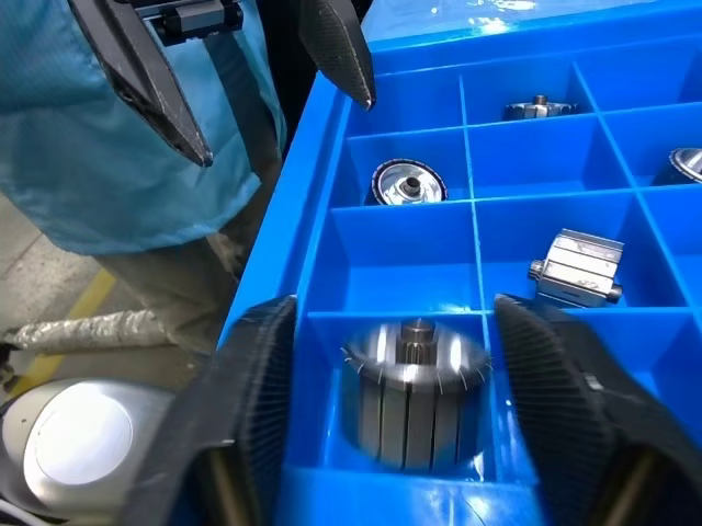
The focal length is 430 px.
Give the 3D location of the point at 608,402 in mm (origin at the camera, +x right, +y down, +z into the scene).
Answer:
(39, 20, 64)

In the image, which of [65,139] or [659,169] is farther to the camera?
[65,139]

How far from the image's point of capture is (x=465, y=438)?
0.330 ft

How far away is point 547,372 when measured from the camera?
77mm

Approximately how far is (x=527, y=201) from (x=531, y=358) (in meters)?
0.087

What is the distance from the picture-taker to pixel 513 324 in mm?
96

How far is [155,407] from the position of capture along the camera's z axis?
1.031 feet

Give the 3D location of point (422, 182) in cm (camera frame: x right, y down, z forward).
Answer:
(3.3, -3.6, 18.6)

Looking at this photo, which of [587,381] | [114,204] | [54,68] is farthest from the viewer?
[114,204]

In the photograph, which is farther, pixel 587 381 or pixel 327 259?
pixel 327 259

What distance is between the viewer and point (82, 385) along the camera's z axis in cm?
28.8

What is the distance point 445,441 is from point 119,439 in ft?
0.882

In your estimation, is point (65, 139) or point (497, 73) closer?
point (497, 73)

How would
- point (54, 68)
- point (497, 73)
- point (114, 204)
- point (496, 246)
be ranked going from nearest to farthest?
point (496, 246)
point (497, 73)
point (54, 68)
point (114, 204)

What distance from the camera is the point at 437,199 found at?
0.604ft

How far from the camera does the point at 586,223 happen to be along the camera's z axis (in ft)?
0.517

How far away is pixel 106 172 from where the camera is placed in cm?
43.3

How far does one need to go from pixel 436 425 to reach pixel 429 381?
0.040ft

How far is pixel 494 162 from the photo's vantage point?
0.198 meters

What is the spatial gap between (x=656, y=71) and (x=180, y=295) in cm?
63.4

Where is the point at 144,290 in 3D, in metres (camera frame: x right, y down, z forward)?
(-0.303, 0.036, 0.642)

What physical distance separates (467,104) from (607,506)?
8.02 inches

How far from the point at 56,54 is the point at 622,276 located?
0.405m
